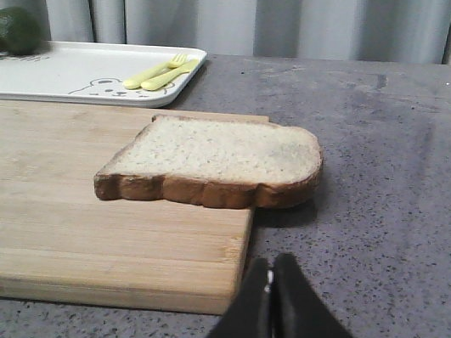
[INFO] left or right the bread: left
[INFO] TCP to the bread along tool axis: 17.1 cm
